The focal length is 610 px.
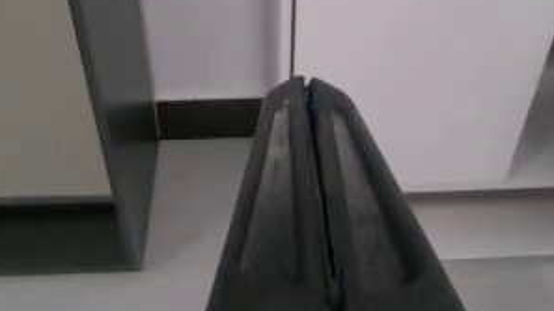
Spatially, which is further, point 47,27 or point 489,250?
point 489,250

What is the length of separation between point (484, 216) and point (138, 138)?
1.647 ft

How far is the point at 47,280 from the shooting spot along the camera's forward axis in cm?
83.2

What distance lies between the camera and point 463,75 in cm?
66.5

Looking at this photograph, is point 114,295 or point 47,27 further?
point 114,295

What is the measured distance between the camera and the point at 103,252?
2.765ft

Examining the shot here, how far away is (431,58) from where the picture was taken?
649 mm

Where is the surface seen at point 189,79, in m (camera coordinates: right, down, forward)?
(-0.144, -0.126, 0.991)

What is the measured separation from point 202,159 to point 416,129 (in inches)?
16.75

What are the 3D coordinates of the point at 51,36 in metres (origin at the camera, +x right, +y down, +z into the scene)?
(-0.225, -0.119, 0.593)

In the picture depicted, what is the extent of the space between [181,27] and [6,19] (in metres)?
0.378

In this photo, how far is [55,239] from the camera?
85.3 centimetres

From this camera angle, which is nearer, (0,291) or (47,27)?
(47,27)

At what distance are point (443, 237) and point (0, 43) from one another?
0.616m

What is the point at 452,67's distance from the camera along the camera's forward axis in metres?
0.659

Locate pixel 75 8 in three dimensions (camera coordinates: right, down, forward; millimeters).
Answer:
(-196, -143, 579)

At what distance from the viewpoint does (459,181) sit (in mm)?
772

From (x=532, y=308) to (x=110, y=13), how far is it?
65.8 cm

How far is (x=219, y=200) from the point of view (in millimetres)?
949

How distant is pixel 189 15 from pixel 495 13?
47.0cm

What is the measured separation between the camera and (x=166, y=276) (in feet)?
2.767
